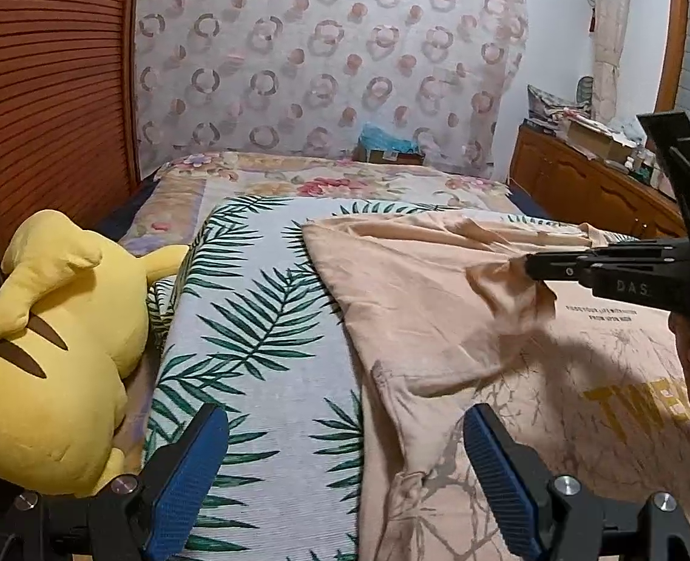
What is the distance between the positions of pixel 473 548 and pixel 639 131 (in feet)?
7.516

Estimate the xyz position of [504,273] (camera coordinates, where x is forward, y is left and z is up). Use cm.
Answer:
(28.4, -12.8, 0.7)

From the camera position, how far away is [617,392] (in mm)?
208

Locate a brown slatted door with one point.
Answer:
[21, 89]

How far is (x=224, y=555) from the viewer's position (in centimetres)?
11.3

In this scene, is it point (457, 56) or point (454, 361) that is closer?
point (454, 361)

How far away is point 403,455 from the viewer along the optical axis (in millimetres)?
159

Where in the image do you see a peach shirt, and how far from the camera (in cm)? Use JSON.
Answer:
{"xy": [476, 344], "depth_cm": 23.3}

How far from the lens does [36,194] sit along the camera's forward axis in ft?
1.748

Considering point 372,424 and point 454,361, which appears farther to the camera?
point 454,361

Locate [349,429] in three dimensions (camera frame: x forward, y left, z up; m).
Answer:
(0.173, -0.002, -0.072)

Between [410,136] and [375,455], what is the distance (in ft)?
6.983

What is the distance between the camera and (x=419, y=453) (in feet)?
0.529

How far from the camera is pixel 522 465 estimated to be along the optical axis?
0.076m

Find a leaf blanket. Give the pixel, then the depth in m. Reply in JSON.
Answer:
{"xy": [264, 368], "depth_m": 0.199}

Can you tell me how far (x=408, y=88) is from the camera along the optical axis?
1892 mm

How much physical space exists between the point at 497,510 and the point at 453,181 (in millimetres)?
1494

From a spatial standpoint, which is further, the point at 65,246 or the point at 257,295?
the point at 65,246

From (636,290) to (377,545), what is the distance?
0.182 m

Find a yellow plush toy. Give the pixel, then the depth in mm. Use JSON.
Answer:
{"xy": [45, 356], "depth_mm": 296}

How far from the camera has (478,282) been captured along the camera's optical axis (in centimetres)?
29.1
